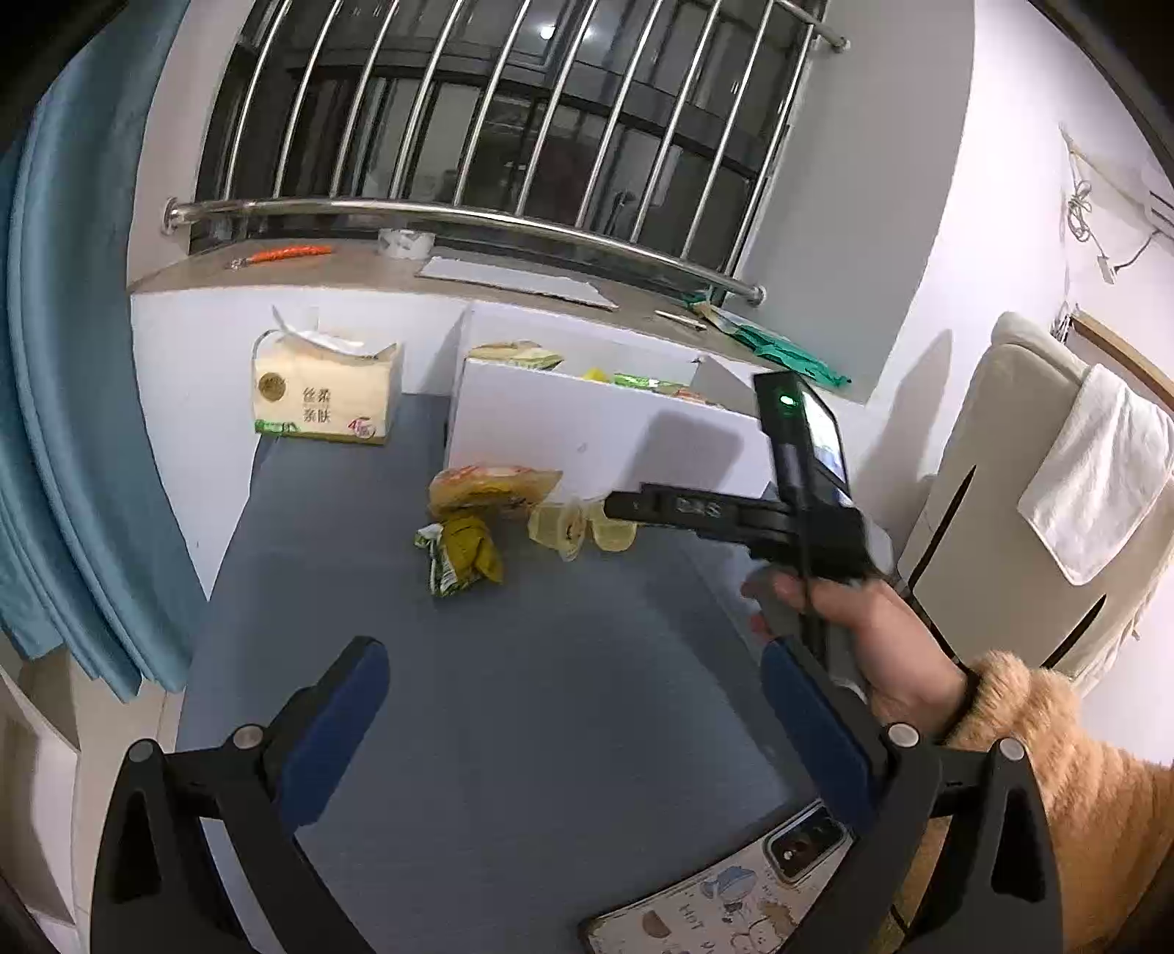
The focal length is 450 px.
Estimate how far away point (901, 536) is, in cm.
105.8
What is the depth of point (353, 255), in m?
0.566
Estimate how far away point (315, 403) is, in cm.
33.4
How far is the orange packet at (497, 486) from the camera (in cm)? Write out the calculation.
Actual size: about 8.5 cm
Edges: (428, 494), (559, 479)
Size in pixels = sqrt((559 - 428)^2 + (494 - 479)^2) = 132 px
Depth = focal length * actual size / size in pixels = 450 * 8.5 / 132 = 29.0 cm
